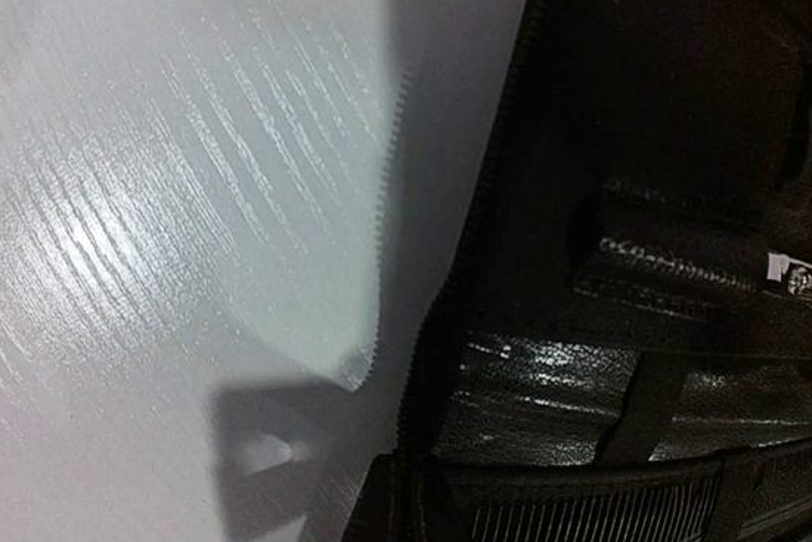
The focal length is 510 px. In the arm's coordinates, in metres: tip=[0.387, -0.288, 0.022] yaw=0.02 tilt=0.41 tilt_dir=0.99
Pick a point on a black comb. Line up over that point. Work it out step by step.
Black comb: pixel (583, 520)
Going straight down, the gripper lands at: (393, 461)
Offset right in the image ≈ 0.044 m
Offset up in the image ≈ -0.023 m
Image right, in the arm's axes = (cos(yaw), sin(yaw)) = (cos(0.02), sin(0.02)) = (1.000, 0.020)
Image up, in the arm's axes = (-sin(yaw), cos(yaw)) = (-0.020, 1.000)
Move = offset right × image right + offset up × image up = 0.044 × (1.000, 0.020) + (-0.023) × (-0.020, 1.000) = (0.044, -0.022) m
Goal = tip + move = (0.387, -0.288) + (0.044, -0.022) = (0.431, -0.310) m
Length of the move = √(0.044² + (-0.022)²) = 0.049 m
Lined up before the move (within 0.02 m)? 0.049 ≥ 0.02, so no
